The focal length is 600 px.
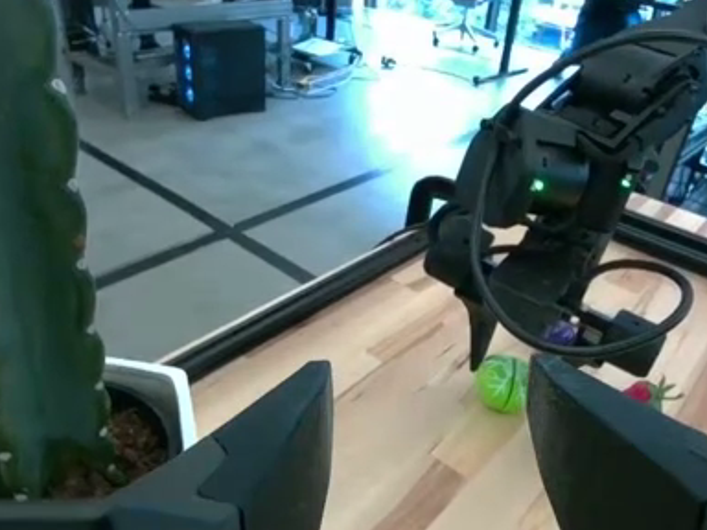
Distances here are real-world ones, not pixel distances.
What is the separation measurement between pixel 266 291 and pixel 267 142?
4.854 ft

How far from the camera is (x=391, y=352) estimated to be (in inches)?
22.48

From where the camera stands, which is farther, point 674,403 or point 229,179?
point 229,179

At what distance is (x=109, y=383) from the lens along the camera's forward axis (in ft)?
1.052

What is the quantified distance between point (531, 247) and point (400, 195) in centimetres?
251.6

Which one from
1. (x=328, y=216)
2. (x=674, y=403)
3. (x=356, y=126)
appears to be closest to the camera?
(x=674, y=403)

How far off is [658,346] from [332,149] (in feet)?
9.986

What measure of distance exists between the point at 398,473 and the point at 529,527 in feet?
0.332

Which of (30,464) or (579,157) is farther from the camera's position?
(579,157)

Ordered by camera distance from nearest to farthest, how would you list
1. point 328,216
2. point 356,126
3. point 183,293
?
point 183,293 → point 328,216 → point 356,126

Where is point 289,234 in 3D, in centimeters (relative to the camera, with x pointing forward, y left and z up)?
(251.9, 26.4, 12.6)

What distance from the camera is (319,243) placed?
8.081ft

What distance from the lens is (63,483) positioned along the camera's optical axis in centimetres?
26.3

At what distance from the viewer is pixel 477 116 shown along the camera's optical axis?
4131mm

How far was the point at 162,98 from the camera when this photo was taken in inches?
151.16

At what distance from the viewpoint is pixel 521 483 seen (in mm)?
449

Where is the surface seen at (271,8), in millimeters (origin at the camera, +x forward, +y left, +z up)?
(3958, 534, 1683)

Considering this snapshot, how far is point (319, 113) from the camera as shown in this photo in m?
3.907

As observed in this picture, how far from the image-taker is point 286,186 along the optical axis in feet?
9.546

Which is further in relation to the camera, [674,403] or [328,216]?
[328,216]

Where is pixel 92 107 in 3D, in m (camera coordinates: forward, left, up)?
(3.638, 1.562, 0.944)

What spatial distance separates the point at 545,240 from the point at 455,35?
545.9 cm

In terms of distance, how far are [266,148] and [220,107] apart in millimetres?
584
